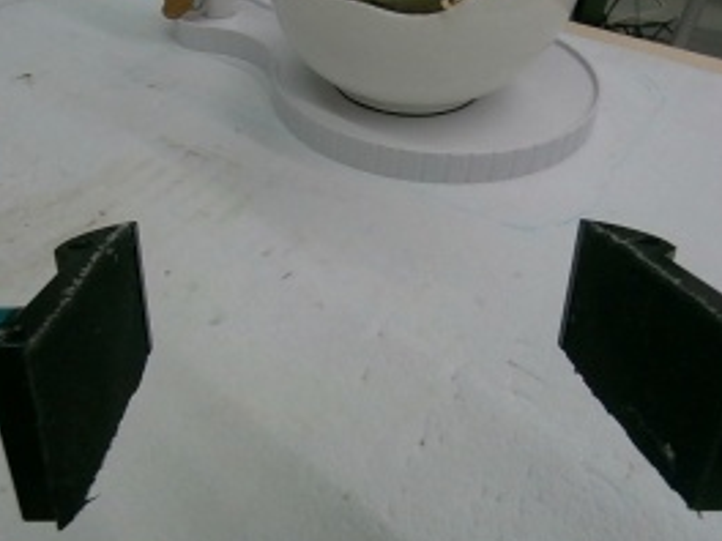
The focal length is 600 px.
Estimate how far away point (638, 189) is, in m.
0.259
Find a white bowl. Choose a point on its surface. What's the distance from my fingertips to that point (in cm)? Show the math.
Where the fingertips would meet: pixel (355, 326), depth ~ 11.2 cm
White bowl: pixel (411, 64), depth ~ 23.2 cm
Ahead = object depth - fingertip depth = 23.2 - 11.2 = 12.0 cm
Right of the fingertips ~ 3.2 cm
Down from the fingertips ~ -9.6 cm
Distance = sqrt(ahead**2 + right**2 + down**2) = sqrt(12.0**2 + 3.2**2 + (-9.6)**2) = 15.7 cm
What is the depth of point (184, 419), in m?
0.175
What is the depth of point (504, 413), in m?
0.178
